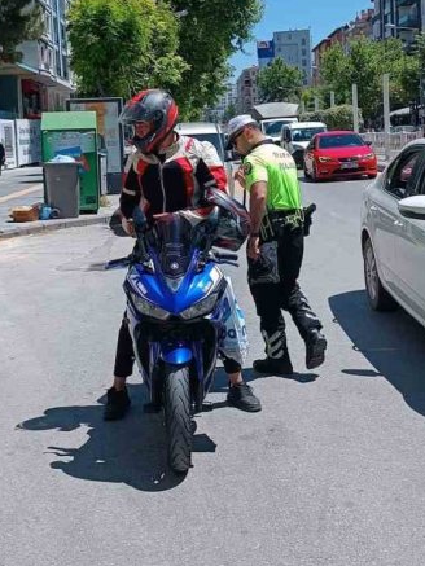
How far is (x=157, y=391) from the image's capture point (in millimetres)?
5214

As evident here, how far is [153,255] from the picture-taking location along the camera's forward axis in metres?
5.26

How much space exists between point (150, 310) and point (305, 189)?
23.1 meters

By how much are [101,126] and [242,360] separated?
20751 mm

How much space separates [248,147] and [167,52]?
37.0 meters

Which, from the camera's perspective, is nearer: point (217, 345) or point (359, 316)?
point (217, 345)

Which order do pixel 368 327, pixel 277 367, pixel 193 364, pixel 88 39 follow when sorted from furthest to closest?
pixel 88 39, pixel 368 327, pixel 277 367, pixel 193 364

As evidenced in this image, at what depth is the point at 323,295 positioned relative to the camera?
33.2 ft

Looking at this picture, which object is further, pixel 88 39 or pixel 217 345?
pixel 88 39

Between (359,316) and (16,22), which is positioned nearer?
(359,316)

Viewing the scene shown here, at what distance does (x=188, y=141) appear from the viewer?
18.1 ft

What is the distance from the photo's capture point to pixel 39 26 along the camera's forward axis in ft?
134

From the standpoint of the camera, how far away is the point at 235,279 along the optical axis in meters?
11.4

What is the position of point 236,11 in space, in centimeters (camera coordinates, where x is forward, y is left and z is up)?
(4904, -116, 1313)

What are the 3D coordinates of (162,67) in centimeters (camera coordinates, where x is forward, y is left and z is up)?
(4093, 201, 866)

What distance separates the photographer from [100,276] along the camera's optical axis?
1230cm

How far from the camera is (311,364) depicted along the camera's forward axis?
6774 millimetres

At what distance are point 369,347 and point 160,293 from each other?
118 inches

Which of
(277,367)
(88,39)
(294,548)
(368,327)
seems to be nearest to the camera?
(294,548)

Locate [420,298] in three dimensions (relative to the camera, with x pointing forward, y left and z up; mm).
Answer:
(7050, -1405, -100)

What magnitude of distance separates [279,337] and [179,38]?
44069 mm

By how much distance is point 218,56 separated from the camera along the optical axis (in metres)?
50.7

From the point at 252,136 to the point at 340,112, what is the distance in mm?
69836
